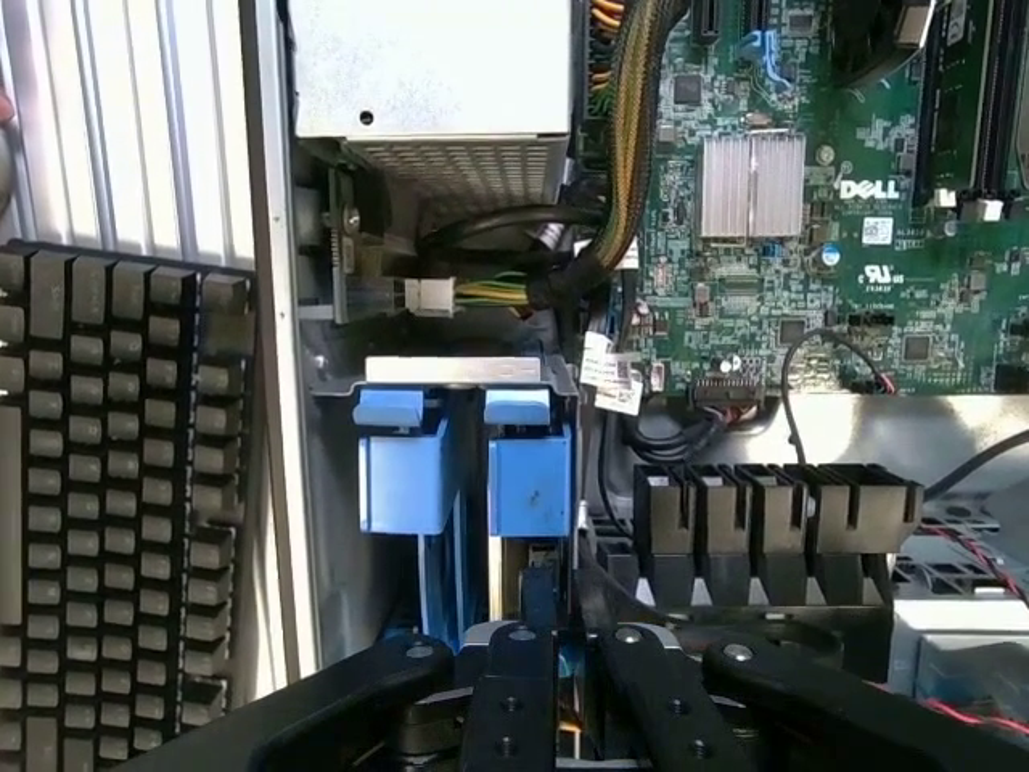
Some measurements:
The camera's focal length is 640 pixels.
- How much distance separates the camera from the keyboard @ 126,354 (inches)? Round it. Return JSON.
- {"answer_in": 11}
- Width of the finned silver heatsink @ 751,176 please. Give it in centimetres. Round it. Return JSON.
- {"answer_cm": 4}
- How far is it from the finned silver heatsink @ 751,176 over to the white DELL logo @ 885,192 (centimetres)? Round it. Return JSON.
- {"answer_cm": 6}
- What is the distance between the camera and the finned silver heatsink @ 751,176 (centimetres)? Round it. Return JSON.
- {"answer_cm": 27}
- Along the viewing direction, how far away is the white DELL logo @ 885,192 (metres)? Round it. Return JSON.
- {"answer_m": 0.28}
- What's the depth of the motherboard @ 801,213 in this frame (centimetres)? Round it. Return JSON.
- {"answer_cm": 27}
